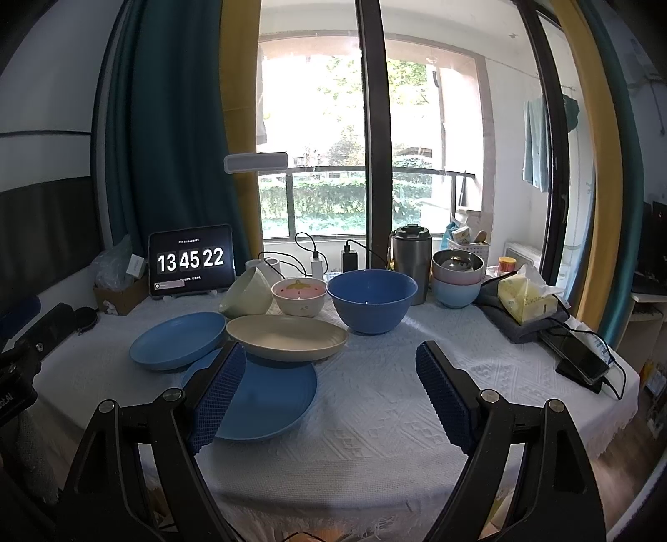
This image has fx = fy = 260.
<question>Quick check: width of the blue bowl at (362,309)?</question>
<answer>Around 5.0 inches.</answer>
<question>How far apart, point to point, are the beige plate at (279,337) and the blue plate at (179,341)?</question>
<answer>Around 7.6 inches.</answer>
